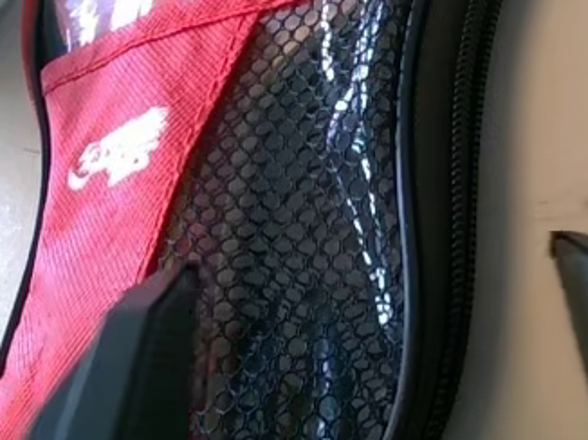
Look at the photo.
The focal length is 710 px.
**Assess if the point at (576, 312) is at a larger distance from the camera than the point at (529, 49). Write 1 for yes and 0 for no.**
0

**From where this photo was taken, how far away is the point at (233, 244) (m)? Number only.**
0.150

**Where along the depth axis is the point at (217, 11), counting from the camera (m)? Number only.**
0.184

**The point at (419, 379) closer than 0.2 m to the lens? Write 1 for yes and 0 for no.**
1

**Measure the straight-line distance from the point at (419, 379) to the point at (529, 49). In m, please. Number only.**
0.079

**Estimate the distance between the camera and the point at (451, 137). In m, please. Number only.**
0.146

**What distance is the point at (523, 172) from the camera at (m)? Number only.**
0.144

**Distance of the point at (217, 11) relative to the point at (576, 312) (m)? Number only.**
0.116

